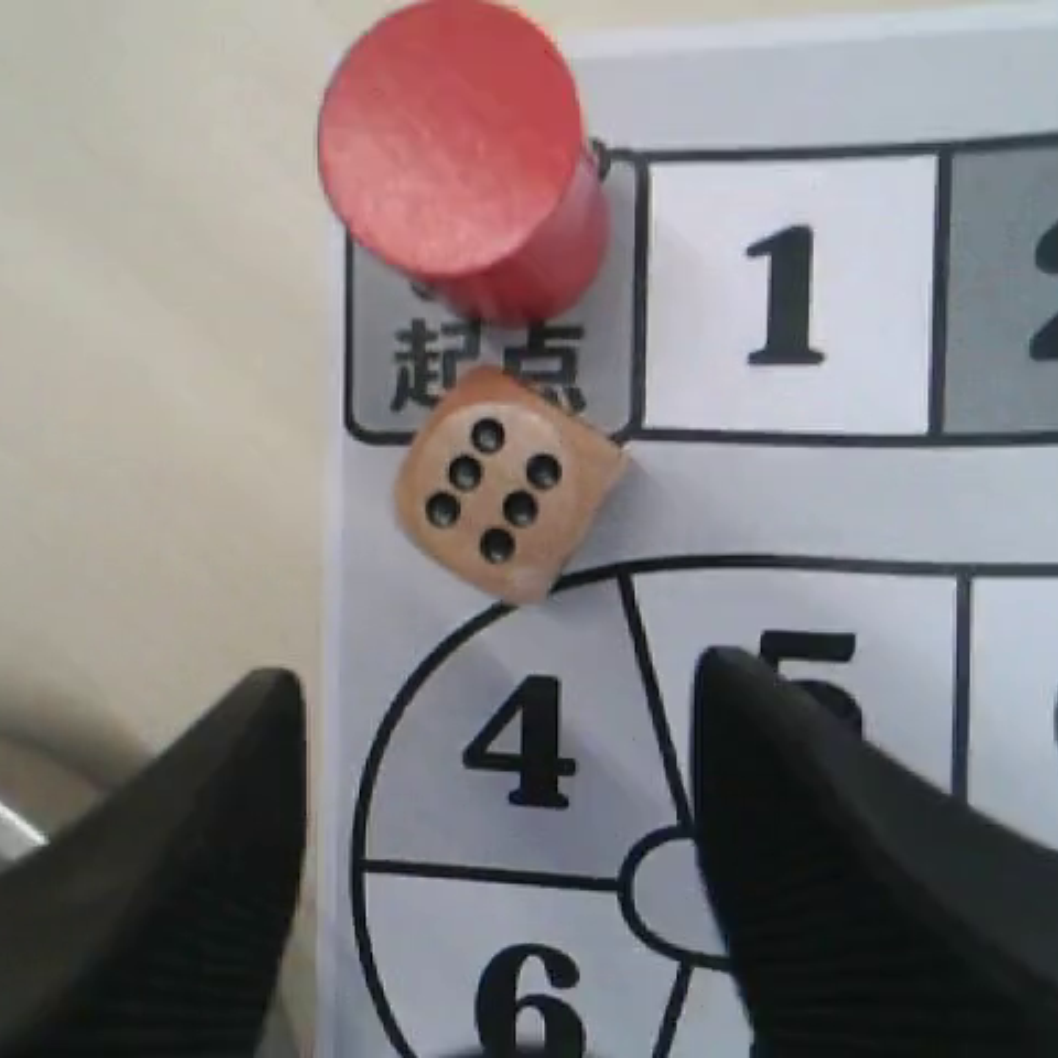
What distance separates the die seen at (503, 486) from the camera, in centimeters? 16.3 centimeters or so.
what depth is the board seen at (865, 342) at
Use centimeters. Close to 18.1 centimeters.
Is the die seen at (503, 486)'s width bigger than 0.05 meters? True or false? False
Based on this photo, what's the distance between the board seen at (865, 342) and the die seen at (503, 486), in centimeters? 6.7 centimeters or so.
